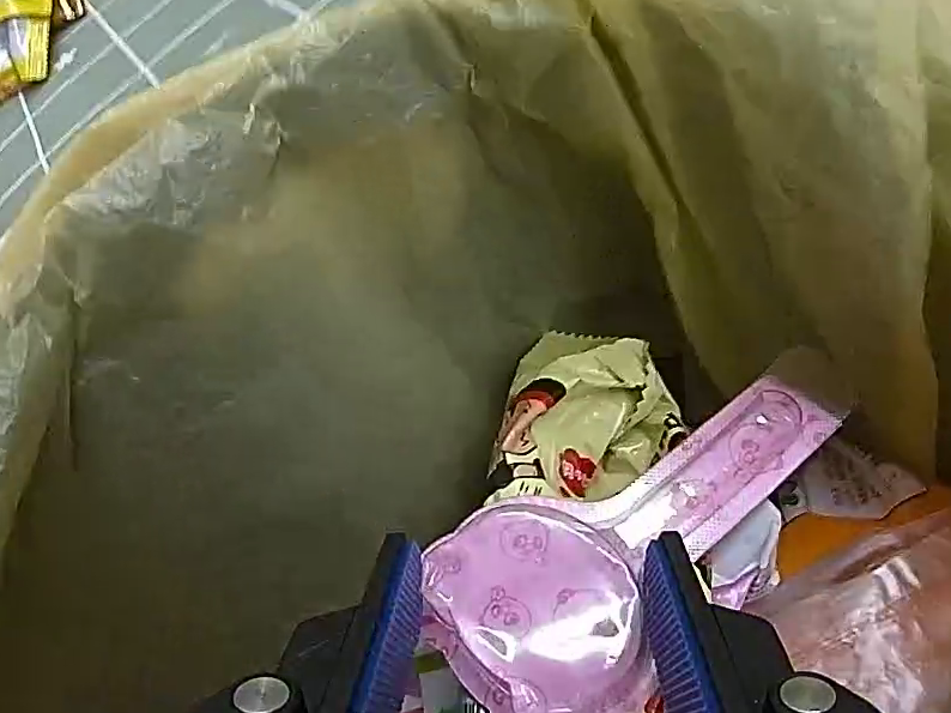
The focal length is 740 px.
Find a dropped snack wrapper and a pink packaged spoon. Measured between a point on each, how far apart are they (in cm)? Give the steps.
Dropped snack wrapper: pixel (591, 430), depth ≈ 13.4 cm
Pink packaged spoon: pixel (543, 622), depth ≈ 11.1 cm
Difference across the image ≈ 3.0 cm
Depth difference = 13.4 − 11.1 = 2.3 cm
Straight-line distance = √(difference across the image² + depth difference²) = √(3.0² + 2.3²) = 3.8 cm
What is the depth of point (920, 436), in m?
0.138
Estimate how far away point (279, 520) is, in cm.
13.0
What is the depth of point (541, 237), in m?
0.145
